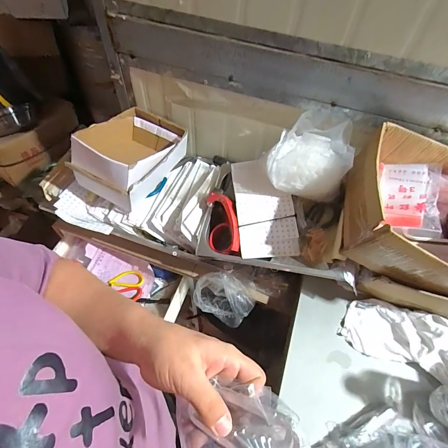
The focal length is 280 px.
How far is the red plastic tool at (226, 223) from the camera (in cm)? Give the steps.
Edge pixels: (222, 192), (224, 254)
True size parallel to the image plane ≈ 14.2 cm
Apparent size = √((224 − 222)² + (254 − 192)²) = 62 px
Depth = focal length × true size ÷ apparent size = 280 × 14.2 ÷ 62 = 64.1 cm
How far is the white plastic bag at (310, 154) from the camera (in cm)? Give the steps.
Edge pixels: (318, 107), (318, 201)
True size parallel to the image plane ≈ 19.9 cm
Apparent size = 201 − 107 = 94 px
Depth = focal length × true size ÷ apparent size = 280 × 19.9 ÷ 94 = 59.3 cm
